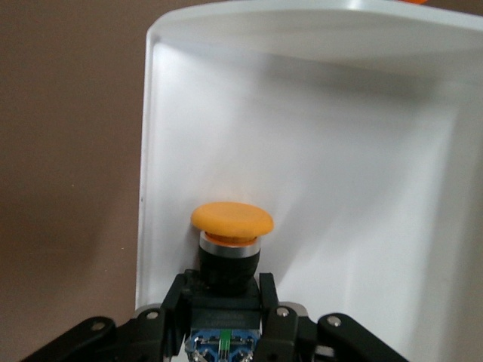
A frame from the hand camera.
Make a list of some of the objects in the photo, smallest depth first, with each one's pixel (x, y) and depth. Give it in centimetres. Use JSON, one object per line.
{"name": "orange object", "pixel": [229, 223], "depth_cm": 13.0}
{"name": "white plastic bin", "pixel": [357, 124], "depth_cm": 16.7}

